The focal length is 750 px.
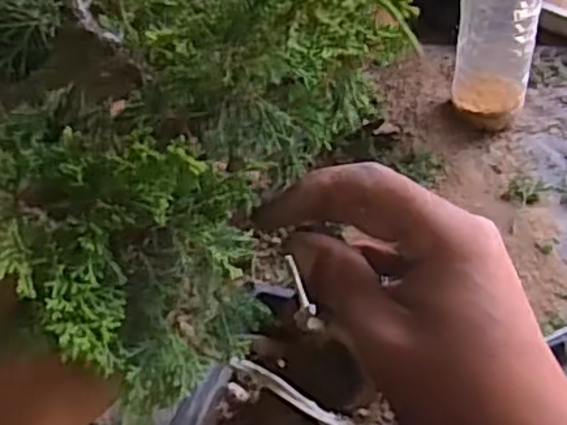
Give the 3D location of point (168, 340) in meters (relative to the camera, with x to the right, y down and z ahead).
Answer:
(-0.036, 0.040, 0.258)

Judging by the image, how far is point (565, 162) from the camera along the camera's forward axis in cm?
55.3

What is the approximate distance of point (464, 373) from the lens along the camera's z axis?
27.1 centimetres

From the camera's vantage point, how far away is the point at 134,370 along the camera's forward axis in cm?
25.3

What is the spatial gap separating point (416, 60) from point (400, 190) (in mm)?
394

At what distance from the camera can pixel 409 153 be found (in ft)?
1.85

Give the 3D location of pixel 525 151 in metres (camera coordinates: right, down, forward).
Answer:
(0.190, -0.046, 0.565)

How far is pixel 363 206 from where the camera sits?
289 mm

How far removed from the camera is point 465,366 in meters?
0.27

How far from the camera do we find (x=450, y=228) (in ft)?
0.90

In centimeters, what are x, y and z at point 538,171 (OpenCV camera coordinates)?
(19.5, -3.0, 55.1)

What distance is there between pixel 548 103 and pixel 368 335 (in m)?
0.39

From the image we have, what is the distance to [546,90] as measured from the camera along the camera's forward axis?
0.61m

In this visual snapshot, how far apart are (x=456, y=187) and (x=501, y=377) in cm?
29.3

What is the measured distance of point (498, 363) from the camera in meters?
0.27

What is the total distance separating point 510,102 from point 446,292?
1.115 feet
